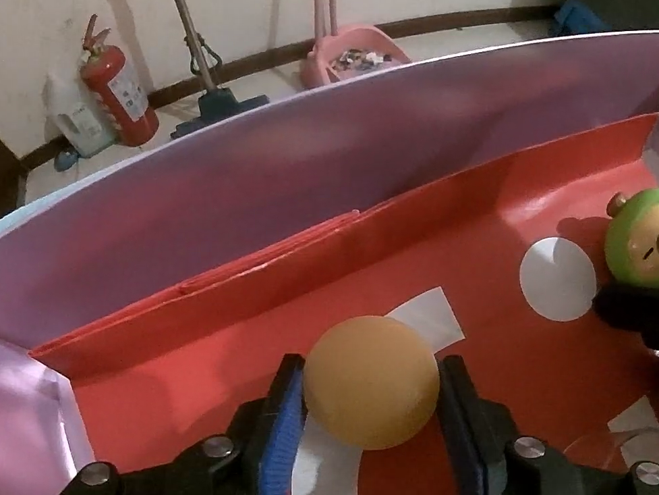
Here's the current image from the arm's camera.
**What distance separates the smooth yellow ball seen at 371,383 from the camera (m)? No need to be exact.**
0.10 m

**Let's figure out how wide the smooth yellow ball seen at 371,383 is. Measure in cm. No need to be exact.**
4 cm

